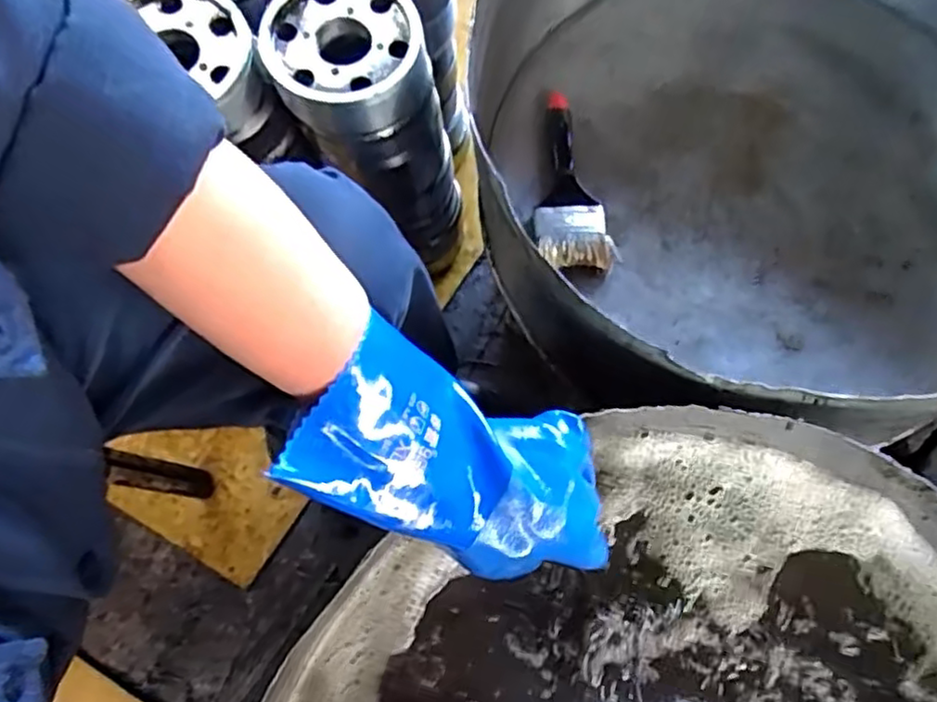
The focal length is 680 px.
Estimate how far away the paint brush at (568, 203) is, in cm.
67.6
